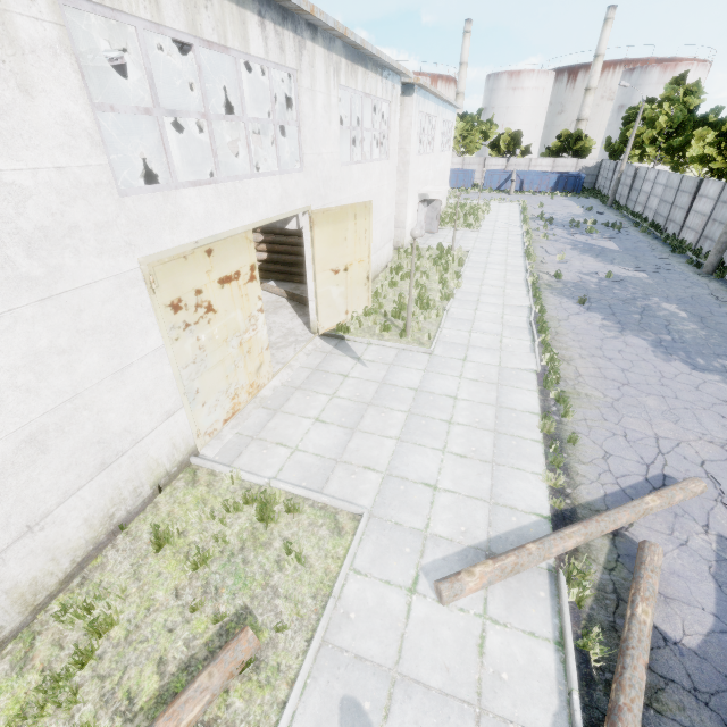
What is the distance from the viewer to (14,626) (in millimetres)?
4746

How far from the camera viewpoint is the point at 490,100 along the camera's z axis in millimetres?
73938

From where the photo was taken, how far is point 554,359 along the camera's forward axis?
10.5 m

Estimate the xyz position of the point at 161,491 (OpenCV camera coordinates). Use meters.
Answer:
(-3.74, 2.37, 6.74)

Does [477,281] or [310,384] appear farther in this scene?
[477,281]

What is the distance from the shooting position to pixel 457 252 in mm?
21156

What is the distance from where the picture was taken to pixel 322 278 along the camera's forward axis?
36.9ft

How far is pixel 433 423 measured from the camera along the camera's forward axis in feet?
27.8

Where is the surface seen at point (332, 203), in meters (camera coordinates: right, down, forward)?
(-0.98, -5.01, 11.42)

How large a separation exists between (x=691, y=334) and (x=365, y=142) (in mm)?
15297

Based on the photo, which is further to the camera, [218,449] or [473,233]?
[473,233]

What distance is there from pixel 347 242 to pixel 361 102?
201 inches

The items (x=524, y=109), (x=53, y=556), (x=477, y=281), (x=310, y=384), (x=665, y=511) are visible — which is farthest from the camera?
(x=524, y=109)

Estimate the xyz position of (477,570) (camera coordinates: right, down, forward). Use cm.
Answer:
(165, 299, 525)

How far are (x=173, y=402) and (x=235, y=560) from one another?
9.70 ft

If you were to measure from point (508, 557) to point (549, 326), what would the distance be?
31.9 ft

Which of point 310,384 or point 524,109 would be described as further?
point 524,109

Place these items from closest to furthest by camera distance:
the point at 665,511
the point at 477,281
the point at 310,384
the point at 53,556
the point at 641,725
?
1. the point at 641,725
2. the point at 53,556
3. the point at 665,511
4. the point at 310,384
5. the point at 477,281

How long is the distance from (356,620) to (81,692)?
3339mm

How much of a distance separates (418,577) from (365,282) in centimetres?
972

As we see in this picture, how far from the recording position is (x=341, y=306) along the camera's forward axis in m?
12.4

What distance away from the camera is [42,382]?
4.55 m

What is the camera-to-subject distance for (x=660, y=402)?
9.19m
